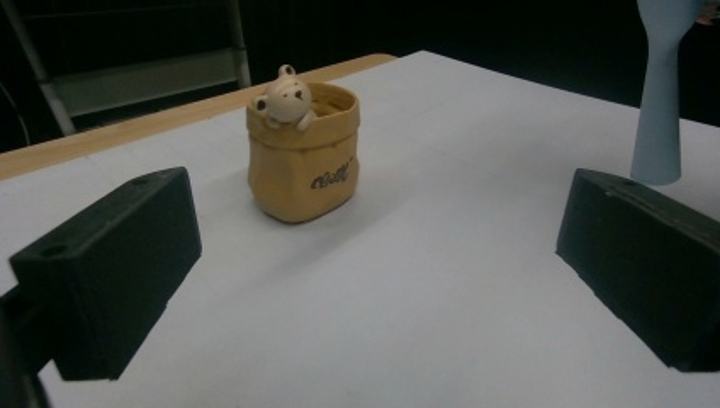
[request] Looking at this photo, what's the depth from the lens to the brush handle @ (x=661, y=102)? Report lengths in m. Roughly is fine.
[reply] 0.24 meters.
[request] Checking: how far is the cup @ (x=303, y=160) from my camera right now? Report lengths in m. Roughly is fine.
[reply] 0.24 meters.
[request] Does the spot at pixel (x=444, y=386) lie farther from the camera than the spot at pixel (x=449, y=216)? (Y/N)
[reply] N.
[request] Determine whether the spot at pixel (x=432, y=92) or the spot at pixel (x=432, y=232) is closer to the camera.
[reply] The spot at pixel (x=432, y=232).
